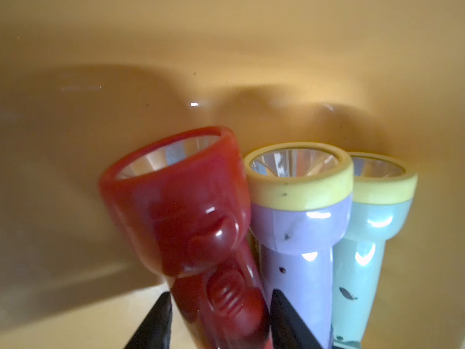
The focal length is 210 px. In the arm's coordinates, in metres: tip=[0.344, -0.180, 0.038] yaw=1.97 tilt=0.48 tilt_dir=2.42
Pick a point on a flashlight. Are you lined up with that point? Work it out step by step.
Flashlight: at (313, 209)
Going straight down, the gripper lands at: (221, 293)
Error right in the picture ≈ 0.026 m
Error up in the picture ≈ 0.042 m
Picture right, in the arm's axes = (cos(yaw), sin(yaw)) = (cos(1.97), sin(1.97)) = (-0.389, 0.921)
Picture up, in the arm's axes = (-sin(yaw), cos(yaw)) = (-0.921, -0.389)
Move = error right × picture right + error up × picture up = 0.026 × (-0.389, 0.921) + 0.042 × (-0.921, -0.389) = (-0.049, 0.008) m
New position = tip + move = (0.344, -0.180) + (-0.049, 0.008) = (0.295, -0.172) m
Distance to move = √((-0.049)² + 0.008²) = 0.050 m
Lined up (within 0.02 m)? 0.050 ≥ 0.02, so no
